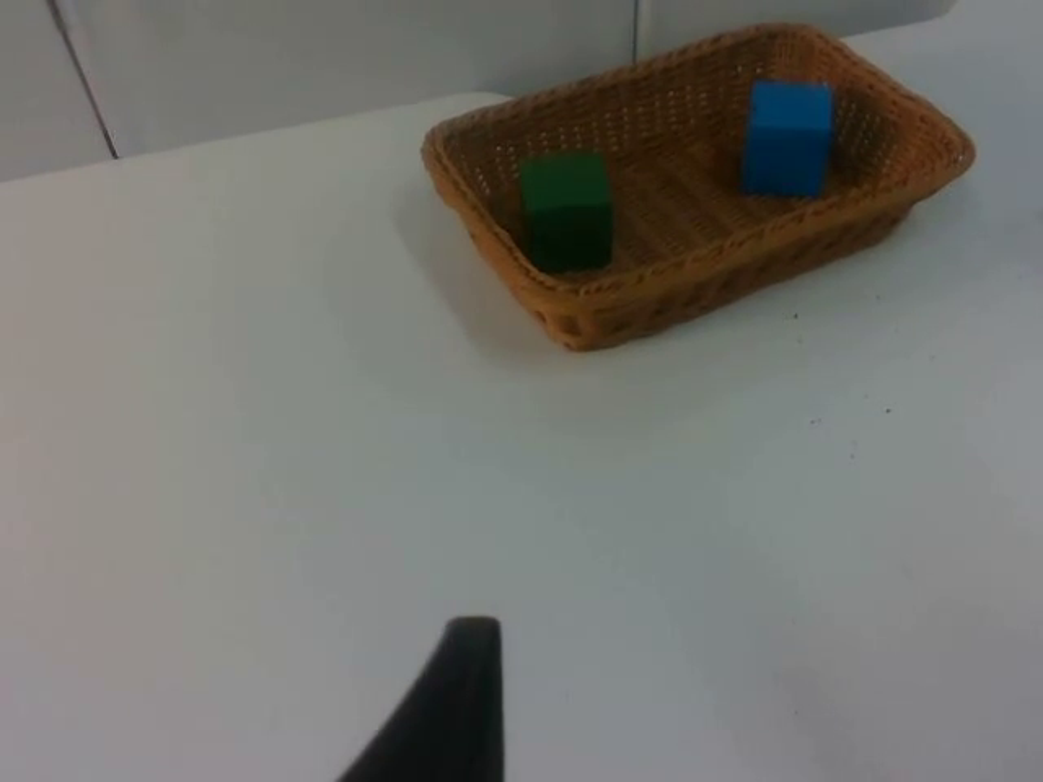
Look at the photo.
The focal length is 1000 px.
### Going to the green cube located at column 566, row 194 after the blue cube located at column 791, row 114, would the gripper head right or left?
left

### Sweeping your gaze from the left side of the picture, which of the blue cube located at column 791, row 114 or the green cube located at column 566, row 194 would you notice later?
the blue cube

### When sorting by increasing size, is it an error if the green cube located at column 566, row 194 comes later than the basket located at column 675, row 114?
yes

